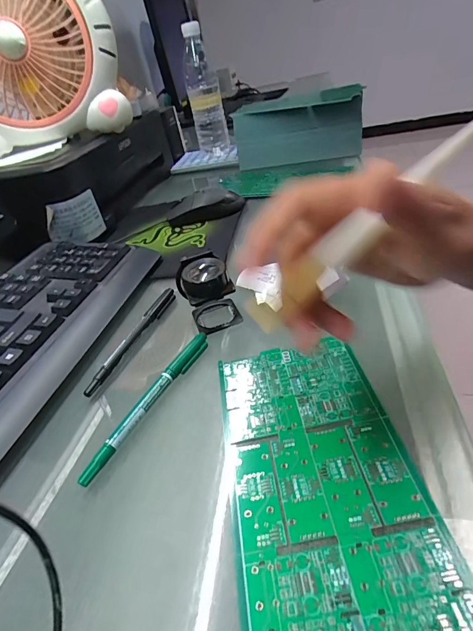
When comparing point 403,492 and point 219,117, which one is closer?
point 403,492

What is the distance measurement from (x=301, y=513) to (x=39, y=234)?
50.3 cm

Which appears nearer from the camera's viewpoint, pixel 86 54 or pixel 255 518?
pixel 255 518

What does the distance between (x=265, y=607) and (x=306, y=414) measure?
106 mm

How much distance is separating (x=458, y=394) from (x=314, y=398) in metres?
1.047

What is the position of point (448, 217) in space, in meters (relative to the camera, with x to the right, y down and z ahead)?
(0.096, -0.044, 0.169)

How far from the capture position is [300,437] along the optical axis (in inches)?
9.00

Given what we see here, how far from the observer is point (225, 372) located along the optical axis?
287 mm

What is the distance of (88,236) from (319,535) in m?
0.474

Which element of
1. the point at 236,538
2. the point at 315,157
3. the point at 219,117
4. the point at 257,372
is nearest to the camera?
the point at 236,538

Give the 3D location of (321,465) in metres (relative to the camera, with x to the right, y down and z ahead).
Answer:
(0.048, 0.085, 0.212)

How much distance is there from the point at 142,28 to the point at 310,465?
86.65 inches

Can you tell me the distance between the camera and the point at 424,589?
0.518ft

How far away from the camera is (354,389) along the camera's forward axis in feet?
0.820

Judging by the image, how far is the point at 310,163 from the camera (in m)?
0.685

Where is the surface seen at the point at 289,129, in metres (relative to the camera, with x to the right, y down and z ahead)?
(0.091, -0.322, 0.650)

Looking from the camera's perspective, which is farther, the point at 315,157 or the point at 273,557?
the point at 315,157

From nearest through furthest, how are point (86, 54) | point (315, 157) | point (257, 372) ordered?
1. point (257, 372)
2. point (86, 54)
3. point (315, 157)

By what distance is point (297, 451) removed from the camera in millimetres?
221

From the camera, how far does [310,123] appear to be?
636mm

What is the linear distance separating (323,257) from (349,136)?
1.843 feet

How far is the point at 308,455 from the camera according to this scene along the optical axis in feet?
0.717

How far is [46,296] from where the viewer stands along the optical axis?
0.382 meters
